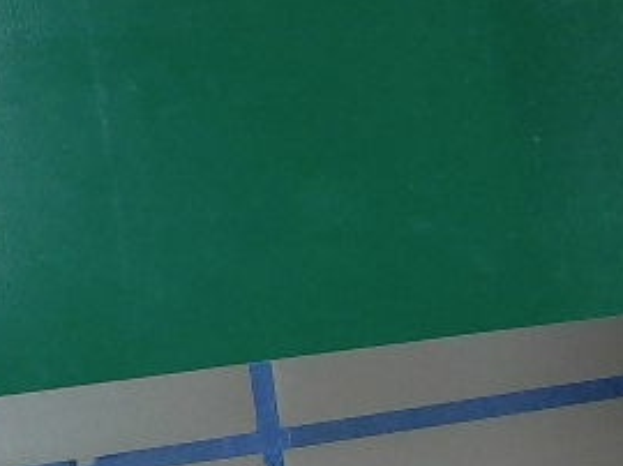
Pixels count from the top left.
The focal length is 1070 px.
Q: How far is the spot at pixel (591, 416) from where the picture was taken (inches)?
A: 19.4 in.
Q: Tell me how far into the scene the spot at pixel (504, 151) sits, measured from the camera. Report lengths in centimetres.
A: It's 39.2 cm away.
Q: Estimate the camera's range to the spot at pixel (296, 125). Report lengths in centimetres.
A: Roughly 38.3 cm from the viewpoint.
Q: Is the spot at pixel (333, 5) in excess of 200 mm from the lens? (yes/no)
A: yes
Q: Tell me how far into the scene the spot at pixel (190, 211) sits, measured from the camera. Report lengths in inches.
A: 15.1 in, roughly.
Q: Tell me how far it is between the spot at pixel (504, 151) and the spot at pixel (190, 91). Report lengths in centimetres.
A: Around 11.4 cm, point to point.
